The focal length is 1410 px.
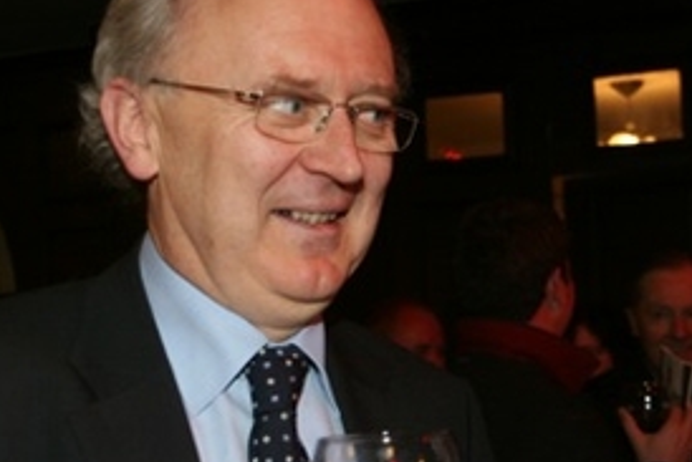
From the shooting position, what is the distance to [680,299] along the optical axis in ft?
13.7

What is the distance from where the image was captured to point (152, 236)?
1734mm

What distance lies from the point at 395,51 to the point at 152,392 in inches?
26.0

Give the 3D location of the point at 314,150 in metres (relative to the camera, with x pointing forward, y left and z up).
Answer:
(1.64, 0.04, 0.09)

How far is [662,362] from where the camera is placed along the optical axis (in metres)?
3.25

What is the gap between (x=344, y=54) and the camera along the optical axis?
167 centimetres

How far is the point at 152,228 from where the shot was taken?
175 cm

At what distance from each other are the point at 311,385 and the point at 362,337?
0.64 feet

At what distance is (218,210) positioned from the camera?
164cm

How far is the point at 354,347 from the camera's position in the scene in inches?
74.0

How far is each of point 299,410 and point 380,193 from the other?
28cm

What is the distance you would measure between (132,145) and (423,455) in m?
0.78

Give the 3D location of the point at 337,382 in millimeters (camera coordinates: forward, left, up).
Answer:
(1752, 11, -188)

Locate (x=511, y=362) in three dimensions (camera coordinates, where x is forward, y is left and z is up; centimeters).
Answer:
(297, -35, -28)

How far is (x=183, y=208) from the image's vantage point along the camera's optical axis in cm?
168

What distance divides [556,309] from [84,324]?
1.71 metres

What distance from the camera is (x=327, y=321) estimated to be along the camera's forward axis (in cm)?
187

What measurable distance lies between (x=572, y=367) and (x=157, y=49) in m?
1.57
